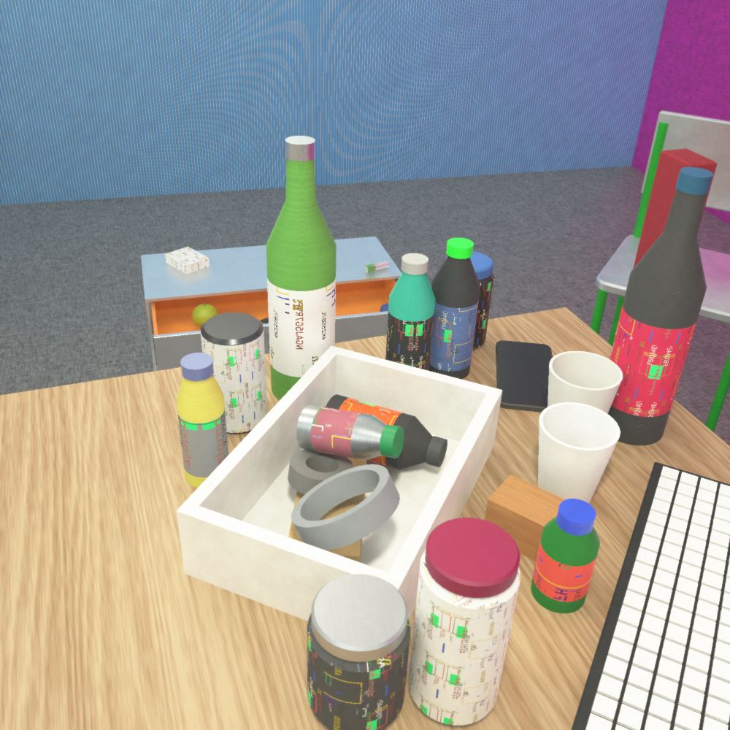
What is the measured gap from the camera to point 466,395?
84.2cm

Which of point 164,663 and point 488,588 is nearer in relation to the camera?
point 488,588

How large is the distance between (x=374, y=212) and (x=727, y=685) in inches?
133.91

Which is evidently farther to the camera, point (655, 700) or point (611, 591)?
point (611, 591)

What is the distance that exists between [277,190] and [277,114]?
0.378 meters

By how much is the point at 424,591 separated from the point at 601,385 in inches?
16.66

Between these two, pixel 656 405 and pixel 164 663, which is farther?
pixel 656 405

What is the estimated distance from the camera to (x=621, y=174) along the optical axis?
4460mm

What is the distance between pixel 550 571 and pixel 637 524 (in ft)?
0.468

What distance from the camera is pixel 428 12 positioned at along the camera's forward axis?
3836mm

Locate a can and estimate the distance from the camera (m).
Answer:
(238, 367), 0.828 m

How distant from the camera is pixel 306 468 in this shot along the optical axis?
0.749 meters

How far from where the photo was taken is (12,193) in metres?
3.764

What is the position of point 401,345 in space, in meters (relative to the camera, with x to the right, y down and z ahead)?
(0.042, -0.023, 0.927)

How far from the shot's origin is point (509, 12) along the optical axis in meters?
3.940

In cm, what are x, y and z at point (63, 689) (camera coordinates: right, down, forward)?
(-23.0, 24.8, 60.5)

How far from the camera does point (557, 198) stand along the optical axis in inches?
161.85

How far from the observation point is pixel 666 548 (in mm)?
729
